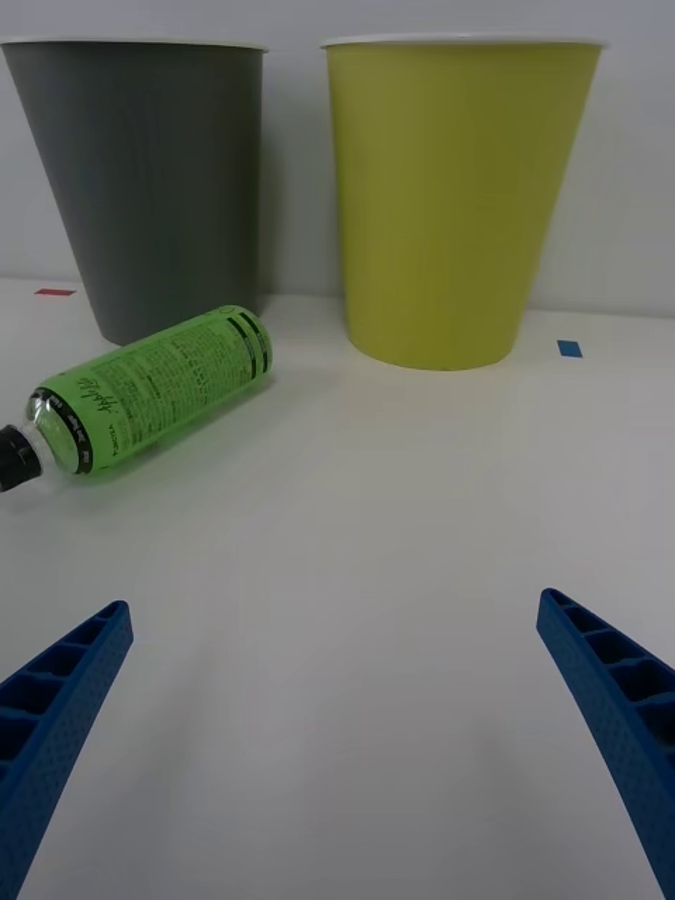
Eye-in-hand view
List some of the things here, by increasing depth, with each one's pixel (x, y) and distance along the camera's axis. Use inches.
- green plastic bottle: [89, 418], 12.0 in
- yellow bin: [452, 153], 14.3 in
- dark gray bin: [148, 151], 15.7 in

